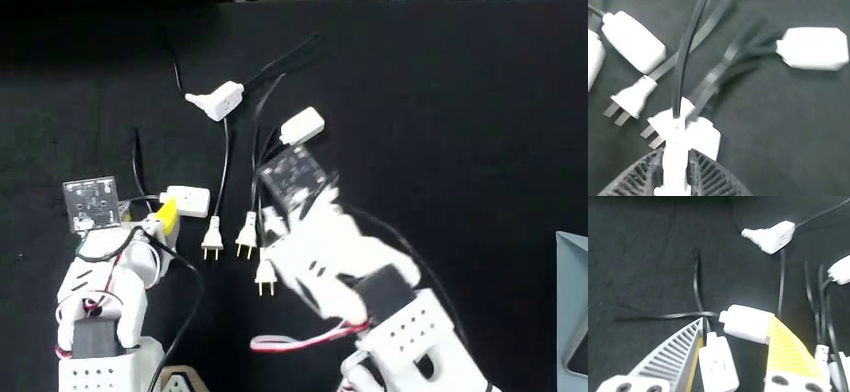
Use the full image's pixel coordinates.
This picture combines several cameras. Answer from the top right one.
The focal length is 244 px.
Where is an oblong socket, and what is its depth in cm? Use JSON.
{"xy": [814, 47], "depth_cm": 22.1}
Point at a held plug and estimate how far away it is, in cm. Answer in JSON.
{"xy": [673, 178], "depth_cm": 11.9}
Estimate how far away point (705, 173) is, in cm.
11.0
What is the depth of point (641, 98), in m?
0.222
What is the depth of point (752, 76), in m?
0.235
